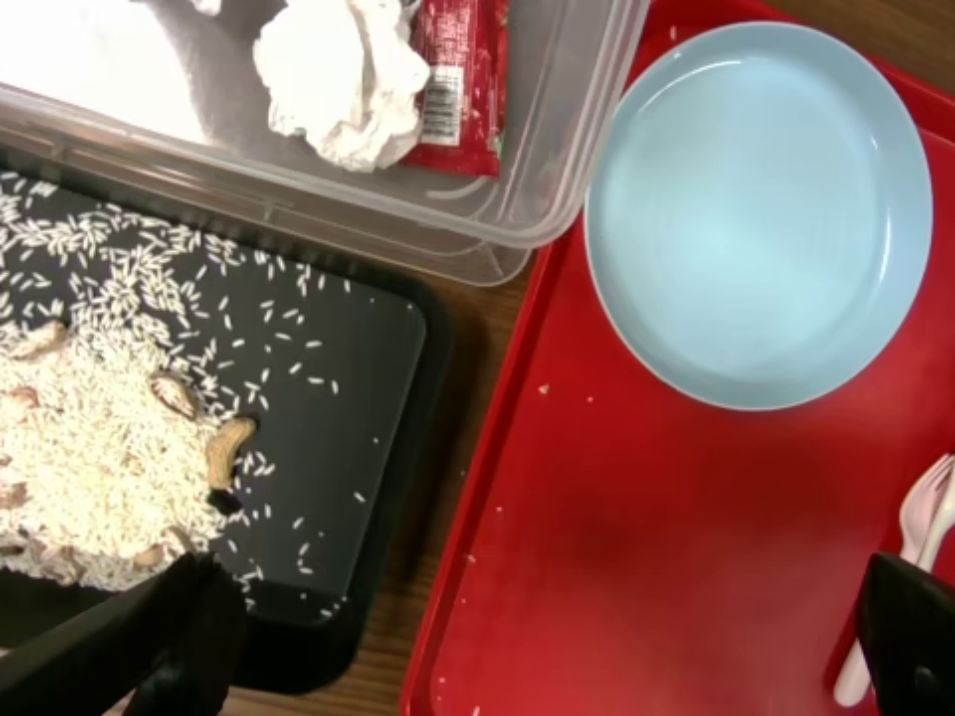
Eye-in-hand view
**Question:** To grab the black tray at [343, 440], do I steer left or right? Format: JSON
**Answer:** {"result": "left"}

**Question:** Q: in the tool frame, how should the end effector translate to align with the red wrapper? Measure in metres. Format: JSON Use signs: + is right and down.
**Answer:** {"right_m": -0.037, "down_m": -0.075}

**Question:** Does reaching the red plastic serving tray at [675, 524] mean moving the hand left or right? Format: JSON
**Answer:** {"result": "right"}

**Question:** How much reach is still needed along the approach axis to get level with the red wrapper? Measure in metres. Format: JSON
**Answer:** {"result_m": 0.237}

